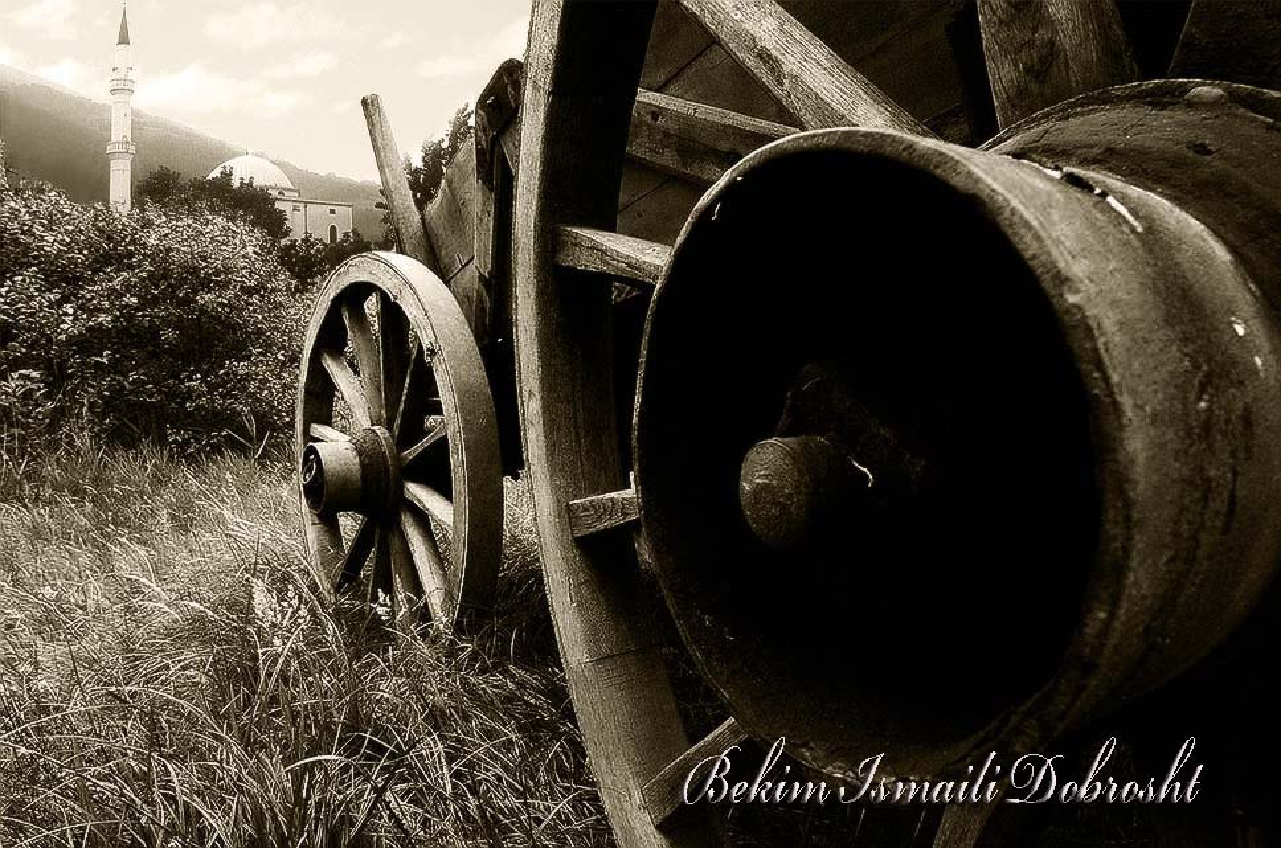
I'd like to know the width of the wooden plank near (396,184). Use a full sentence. In reality, the wooden plank near (396,184) is 0.07 metres wide.
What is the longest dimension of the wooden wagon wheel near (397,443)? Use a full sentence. The span of the wooden wagon wheel near (397,443) along its longest direction is 0.94 metres.
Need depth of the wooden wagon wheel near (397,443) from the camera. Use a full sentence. The distance from the camera to the wooden wagon wheel near (397,443) comes out to 3.97 metres.
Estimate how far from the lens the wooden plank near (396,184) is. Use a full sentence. The z-distance from the camera to the wooden plank near (396,184) is 4.08 metres.
